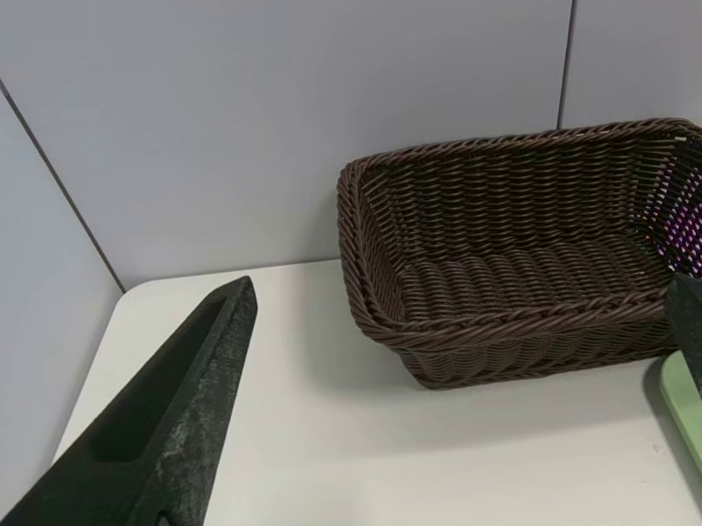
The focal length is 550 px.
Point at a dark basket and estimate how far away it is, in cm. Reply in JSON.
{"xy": [552, 248], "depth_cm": 49.0}
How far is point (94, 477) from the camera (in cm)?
7.1
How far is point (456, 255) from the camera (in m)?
0.489
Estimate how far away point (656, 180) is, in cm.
46.8
